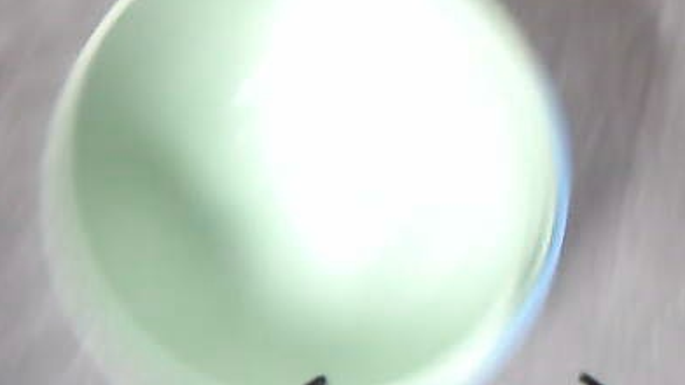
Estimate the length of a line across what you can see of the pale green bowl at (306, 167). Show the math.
True size ≈ 14.0 cm
Opposite edges: (48, 151), (565, 203)
Size in the image = √((565 − 48)² + (203 − 151)²) = 520 px
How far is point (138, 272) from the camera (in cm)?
22.9
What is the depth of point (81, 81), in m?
0.215
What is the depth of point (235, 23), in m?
0.237
